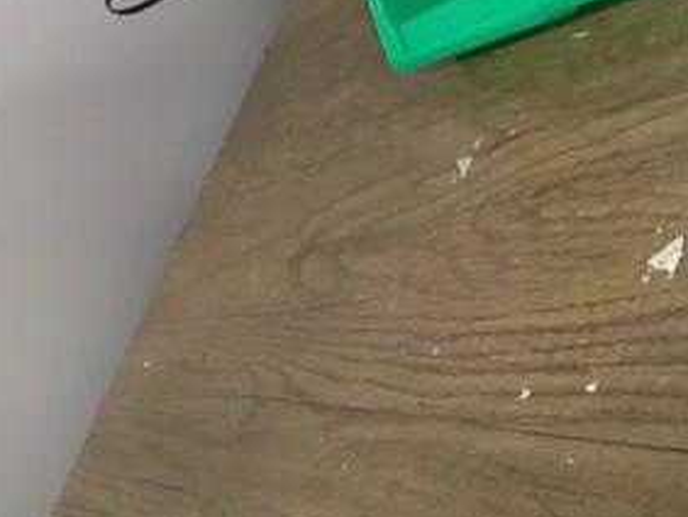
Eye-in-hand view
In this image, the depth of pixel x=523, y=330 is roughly 17 inches.
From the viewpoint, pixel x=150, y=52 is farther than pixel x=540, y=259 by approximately 17 inches.
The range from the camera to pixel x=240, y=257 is 27 inches.
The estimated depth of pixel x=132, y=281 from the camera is 33 inches.
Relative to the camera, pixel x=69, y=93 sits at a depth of 32 inches.
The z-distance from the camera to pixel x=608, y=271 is 16 inches.
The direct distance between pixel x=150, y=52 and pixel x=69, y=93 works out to 4 inches.
